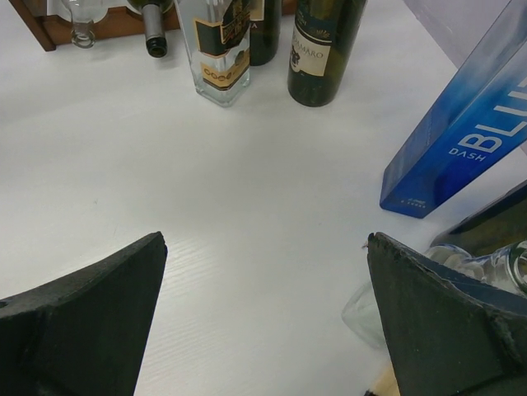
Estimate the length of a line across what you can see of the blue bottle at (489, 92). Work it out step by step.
Real size ≈ 7.7 cm
Opposite edges: (466, 60), (525, 140)
Size in pixels = sqrt((525 - 466)^2 + (140 - 60)^2) = 99 px
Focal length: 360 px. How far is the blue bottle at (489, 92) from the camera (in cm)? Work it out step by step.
Distance = focal length * real size / size in pixels = 360 * 7.7 / 99 = 28.0 cm
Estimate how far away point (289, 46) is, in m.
0.55
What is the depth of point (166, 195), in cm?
44.4
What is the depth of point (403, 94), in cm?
52.2
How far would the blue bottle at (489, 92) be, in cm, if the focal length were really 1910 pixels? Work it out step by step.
Distance = focal length * real size / size in pixels = 1910 * 7.7 / 99 = 148.6 cm
